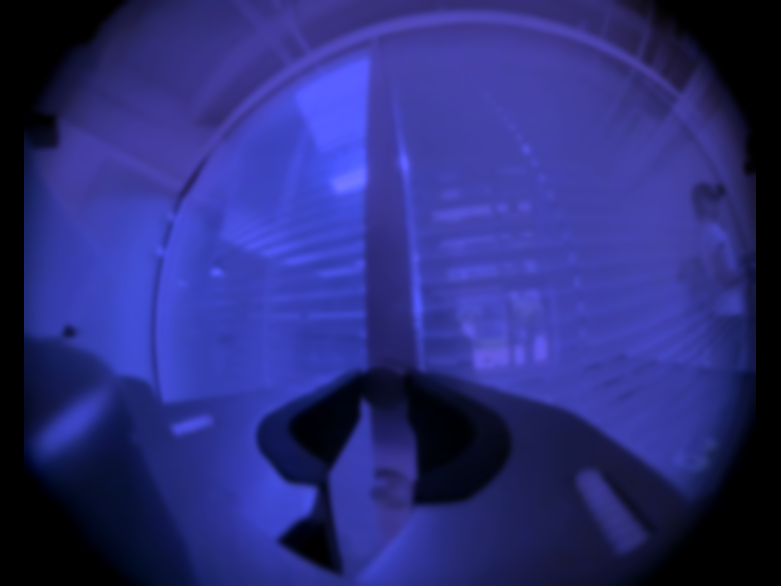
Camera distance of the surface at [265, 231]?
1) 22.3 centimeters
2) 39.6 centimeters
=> 1
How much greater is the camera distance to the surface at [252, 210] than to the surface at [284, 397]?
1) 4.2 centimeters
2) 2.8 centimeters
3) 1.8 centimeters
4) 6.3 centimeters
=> 4
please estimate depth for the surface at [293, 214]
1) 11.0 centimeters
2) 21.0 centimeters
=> 2
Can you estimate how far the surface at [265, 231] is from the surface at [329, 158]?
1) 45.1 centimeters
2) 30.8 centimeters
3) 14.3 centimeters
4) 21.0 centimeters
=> 3
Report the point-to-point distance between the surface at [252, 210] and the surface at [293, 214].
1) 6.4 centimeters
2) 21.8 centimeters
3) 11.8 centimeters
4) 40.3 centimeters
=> 3
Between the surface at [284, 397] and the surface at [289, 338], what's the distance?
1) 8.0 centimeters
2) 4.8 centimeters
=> 1
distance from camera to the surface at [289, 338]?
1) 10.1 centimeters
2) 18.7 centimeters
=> 2
